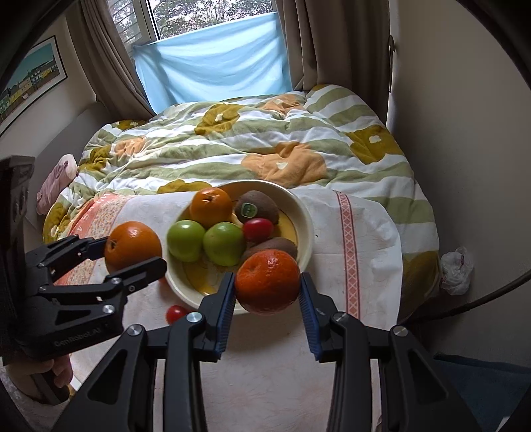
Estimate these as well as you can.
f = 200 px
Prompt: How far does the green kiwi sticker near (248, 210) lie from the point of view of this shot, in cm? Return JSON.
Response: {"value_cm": 25.6}

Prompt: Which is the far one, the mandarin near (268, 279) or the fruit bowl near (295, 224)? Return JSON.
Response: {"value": "fruit bowl"}

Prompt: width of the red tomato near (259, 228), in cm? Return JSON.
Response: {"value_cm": 3.5}

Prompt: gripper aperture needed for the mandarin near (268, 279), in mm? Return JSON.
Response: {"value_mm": 34}

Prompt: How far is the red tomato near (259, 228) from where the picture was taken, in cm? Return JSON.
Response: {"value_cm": 23.4}

